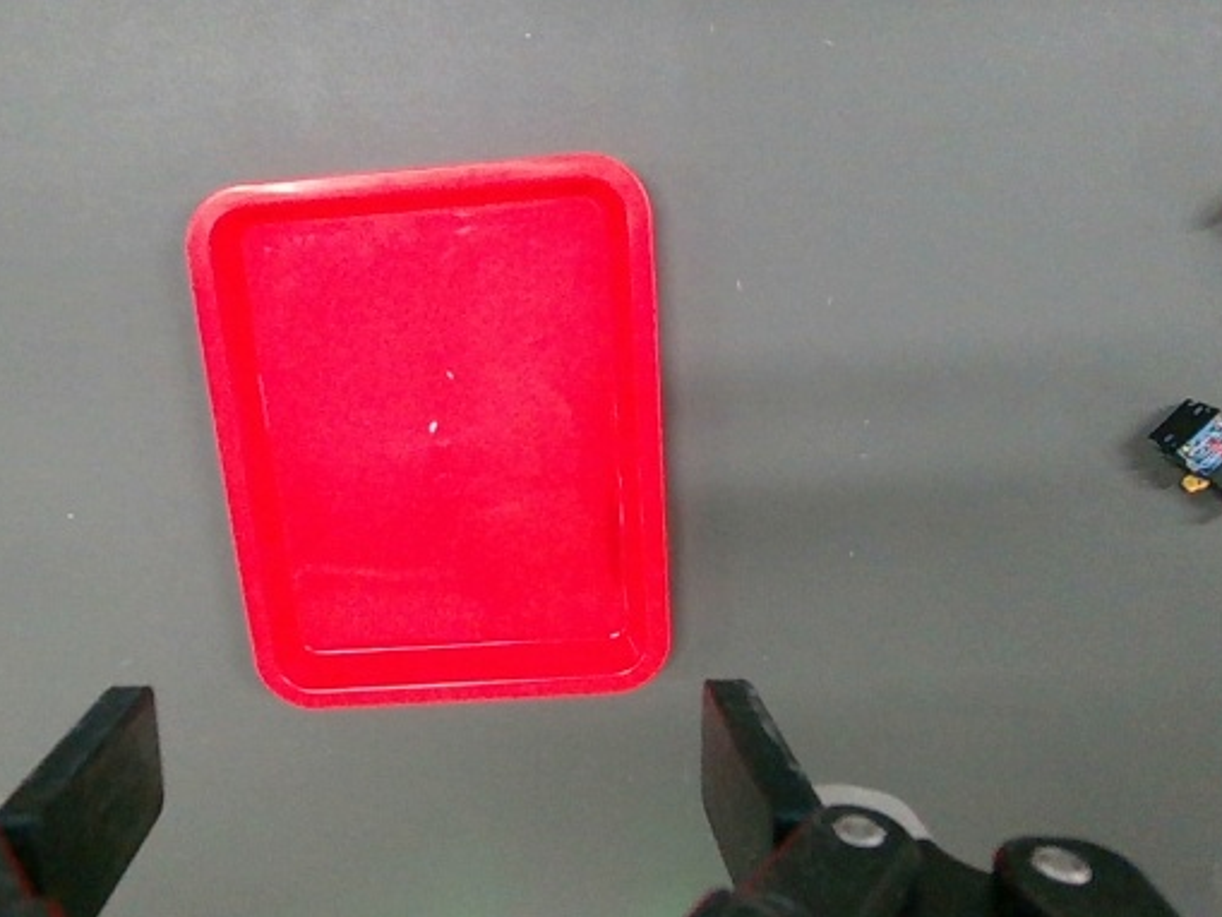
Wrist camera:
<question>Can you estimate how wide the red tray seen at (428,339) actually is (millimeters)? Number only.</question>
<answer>265</answer>
